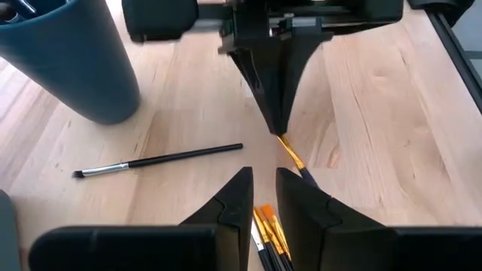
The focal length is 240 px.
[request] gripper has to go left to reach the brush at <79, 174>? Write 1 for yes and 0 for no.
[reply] 1
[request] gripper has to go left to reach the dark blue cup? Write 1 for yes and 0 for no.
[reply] 1
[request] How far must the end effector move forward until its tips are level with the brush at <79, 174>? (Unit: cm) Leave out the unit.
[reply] 9.8
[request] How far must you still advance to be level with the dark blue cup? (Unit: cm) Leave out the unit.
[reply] 7.6
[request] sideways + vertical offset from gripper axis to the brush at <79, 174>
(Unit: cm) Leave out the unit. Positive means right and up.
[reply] [-15.9, -5.1]
